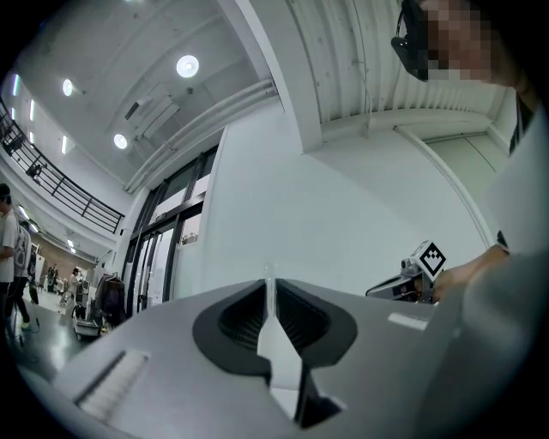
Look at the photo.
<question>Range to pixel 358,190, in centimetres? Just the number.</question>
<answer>82.8</answer>
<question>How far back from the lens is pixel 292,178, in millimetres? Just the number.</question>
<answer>1084</answer>
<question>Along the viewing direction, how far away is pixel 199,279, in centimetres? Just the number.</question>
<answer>89.1</answer>
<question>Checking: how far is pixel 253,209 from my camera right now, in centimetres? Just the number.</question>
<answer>106.5</answer>
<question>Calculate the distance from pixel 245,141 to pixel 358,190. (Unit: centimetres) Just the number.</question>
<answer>170.4</answer>
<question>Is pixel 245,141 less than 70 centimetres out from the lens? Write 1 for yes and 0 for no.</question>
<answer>0</answer>
